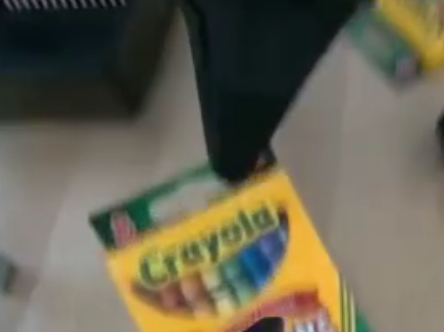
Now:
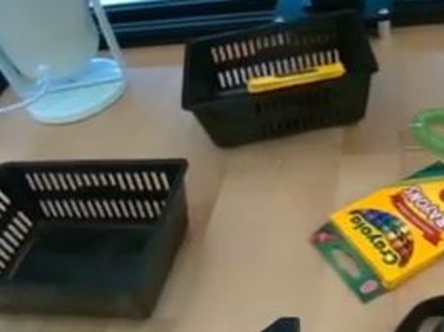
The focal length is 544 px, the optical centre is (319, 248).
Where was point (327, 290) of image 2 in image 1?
[352, 75]
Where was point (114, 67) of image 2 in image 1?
out of view
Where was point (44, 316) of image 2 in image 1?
[16, 122]
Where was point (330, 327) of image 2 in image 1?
[359, 118]
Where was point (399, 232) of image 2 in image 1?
out of view
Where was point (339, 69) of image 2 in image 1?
out of view
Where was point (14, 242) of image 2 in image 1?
out of view
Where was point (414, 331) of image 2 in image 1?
out of view
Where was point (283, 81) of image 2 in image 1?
out of view
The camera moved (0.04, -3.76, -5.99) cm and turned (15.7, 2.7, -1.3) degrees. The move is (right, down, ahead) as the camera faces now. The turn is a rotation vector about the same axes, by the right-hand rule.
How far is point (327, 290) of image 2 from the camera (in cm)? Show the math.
Match in image 1: (352, 75)
Lens distortion: small
Without the rotation = (352, 75) rotated by (-15.7, -2.7, 1.3) degrees = (327, 230)
Disparity in y = 230 − 290 = -60 px
Pixels from centre = 230 − 248 = -18 px
Depth = (focal length × move down − pixels from centre × move ahead) ÷ disparity = (544 × (-3.76) − (-18) × (-5.99)) ÷ (-60) = (-2045.44 − 107.82) ÷ (-60) = -2153.26 ÷ (-60) = 35.9 cm
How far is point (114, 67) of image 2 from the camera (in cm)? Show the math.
Match in image 1: out of view, so can't triangulate
Depth ≈ 56.7 cm
